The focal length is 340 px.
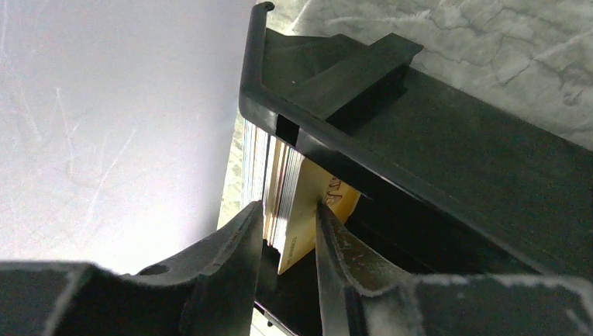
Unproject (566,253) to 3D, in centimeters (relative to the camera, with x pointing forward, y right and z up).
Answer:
(7.5, 6.2, -2.0)

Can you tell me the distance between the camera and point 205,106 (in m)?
0.248

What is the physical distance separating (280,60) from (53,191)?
0.516ft

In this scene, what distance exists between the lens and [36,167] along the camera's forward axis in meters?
0.168

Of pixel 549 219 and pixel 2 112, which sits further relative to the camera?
pixel 2 112

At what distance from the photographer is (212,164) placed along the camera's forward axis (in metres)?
0.310

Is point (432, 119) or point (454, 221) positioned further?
point (432, 119)

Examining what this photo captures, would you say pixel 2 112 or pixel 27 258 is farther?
pixel 27 258

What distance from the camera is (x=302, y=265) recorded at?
0.564 feet

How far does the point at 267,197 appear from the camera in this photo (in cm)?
13.6

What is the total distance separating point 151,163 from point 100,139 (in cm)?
5.3

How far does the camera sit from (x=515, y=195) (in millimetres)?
87

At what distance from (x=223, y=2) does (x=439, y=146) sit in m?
0.158

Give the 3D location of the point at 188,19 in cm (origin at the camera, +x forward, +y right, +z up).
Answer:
(18.4, -5.9, 8.1)

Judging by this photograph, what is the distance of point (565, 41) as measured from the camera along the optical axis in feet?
0.339

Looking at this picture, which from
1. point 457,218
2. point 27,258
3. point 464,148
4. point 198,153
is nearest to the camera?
point 457,218

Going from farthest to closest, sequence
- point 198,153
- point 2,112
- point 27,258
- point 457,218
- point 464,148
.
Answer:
1. point 198,153
2. point 27,258
3. point 2,112
4. point 464,148
5. point 457,218

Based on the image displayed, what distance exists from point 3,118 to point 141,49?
6.7 cm

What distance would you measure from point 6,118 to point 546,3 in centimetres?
20.6

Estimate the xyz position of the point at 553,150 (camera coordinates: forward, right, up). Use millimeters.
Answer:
(109, 86, 6)

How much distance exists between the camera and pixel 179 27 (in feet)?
0.597

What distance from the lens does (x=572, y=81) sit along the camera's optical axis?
0.352ft

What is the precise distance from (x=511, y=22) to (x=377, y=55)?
4.5 cm
